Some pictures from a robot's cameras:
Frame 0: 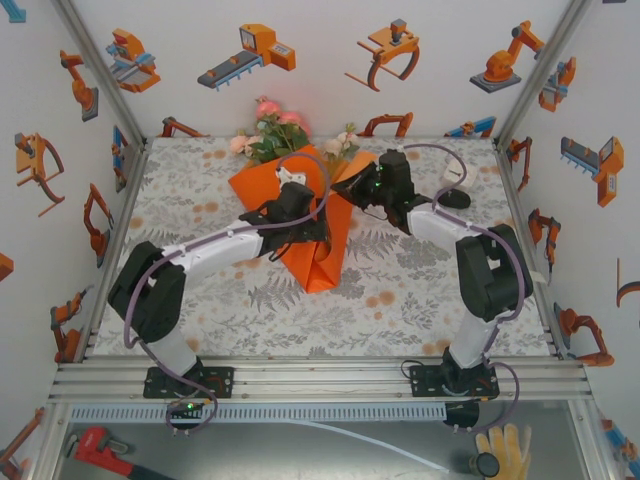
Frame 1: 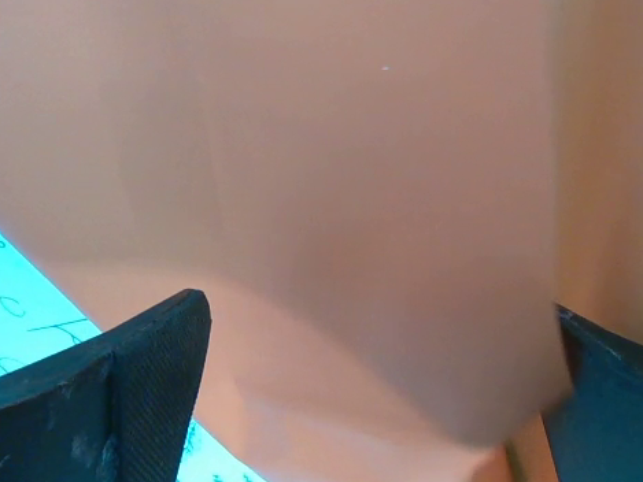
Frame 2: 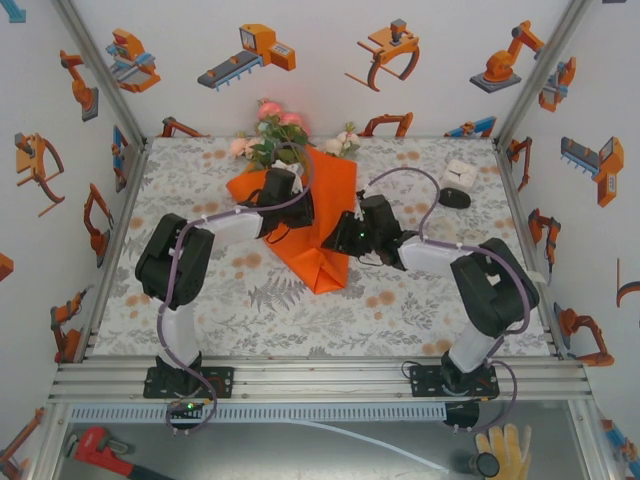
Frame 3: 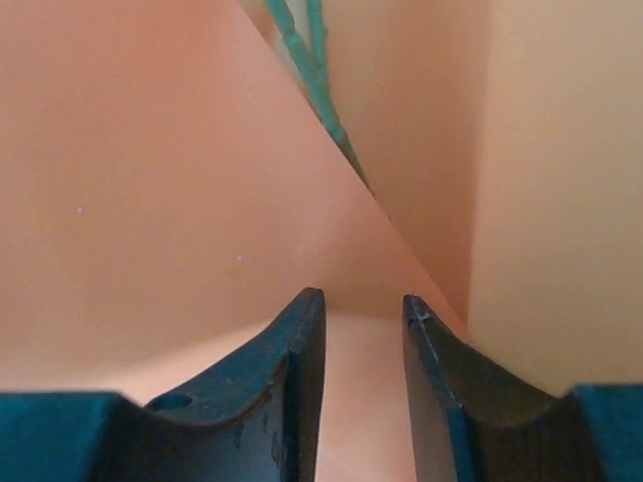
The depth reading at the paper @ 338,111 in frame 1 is twenty-two centimetres.
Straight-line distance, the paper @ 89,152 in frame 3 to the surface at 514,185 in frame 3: thirteen centimetres.
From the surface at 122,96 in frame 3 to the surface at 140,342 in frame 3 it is seven centimetres.
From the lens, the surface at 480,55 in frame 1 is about twenty-two centimetres away.
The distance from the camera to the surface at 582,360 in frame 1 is ten centimetres.
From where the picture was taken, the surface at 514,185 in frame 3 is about sixteen centimetres away.
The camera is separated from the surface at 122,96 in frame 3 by sixteen centimetres.
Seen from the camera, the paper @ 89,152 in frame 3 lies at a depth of sixteen centimetres.
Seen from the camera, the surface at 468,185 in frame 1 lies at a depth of twenty-two centimetres.
